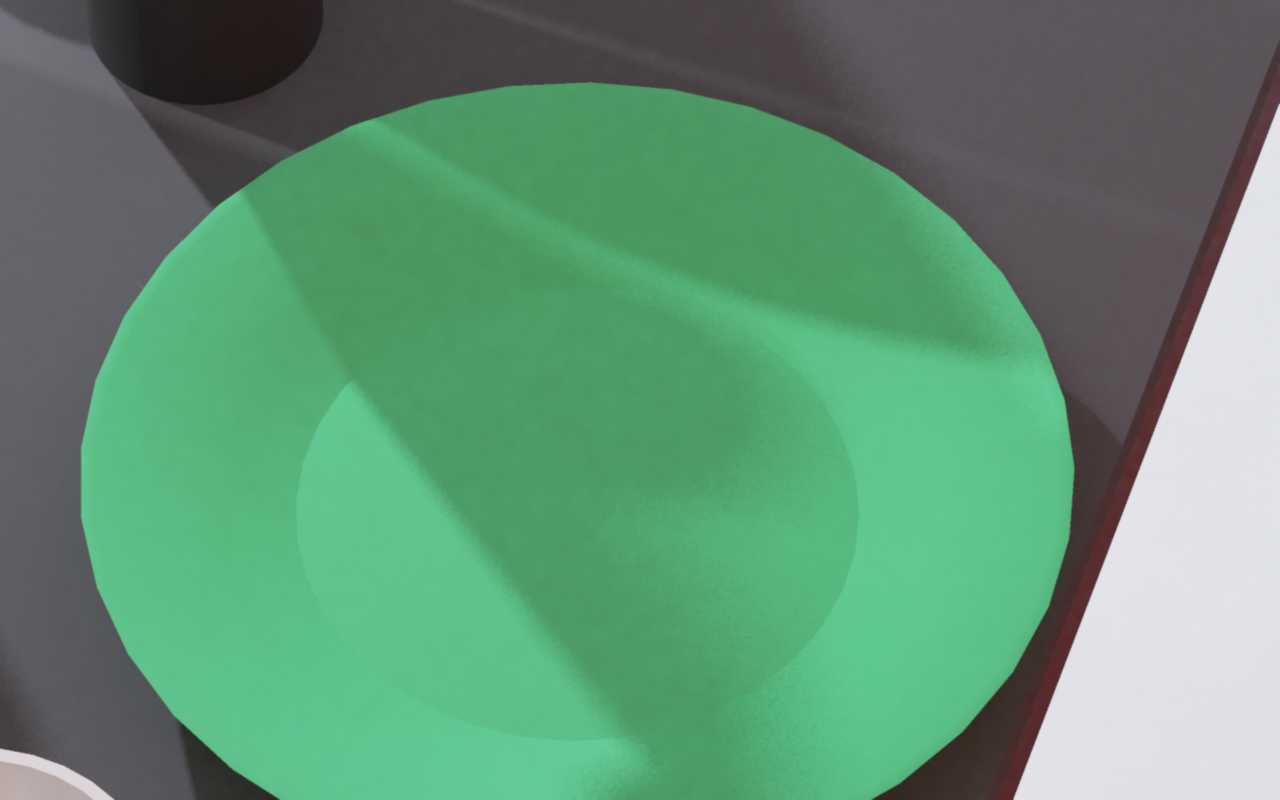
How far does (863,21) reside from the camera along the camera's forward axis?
1.380 m

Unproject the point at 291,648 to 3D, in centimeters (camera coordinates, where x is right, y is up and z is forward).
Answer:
(-8.0, -5.7, 125.1)

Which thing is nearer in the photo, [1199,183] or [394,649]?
[394,649]

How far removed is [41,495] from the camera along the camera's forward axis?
1288 millimetres

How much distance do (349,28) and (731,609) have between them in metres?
0.206

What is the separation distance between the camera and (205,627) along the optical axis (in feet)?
4.088

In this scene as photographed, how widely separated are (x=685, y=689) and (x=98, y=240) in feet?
0.649

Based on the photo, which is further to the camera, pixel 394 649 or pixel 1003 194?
pixel 1003 194

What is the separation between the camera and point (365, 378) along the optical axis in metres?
1.304

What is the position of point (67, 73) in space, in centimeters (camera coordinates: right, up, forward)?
(-14.4, 8.2, 136.8)

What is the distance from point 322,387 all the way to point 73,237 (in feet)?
0.266

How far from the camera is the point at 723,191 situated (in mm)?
1326

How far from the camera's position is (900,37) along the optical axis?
137.7 cm

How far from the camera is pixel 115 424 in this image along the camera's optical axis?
1274 mm

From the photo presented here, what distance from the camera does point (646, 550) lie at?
4.179 feet

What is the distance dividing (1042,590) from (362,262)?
0.191m
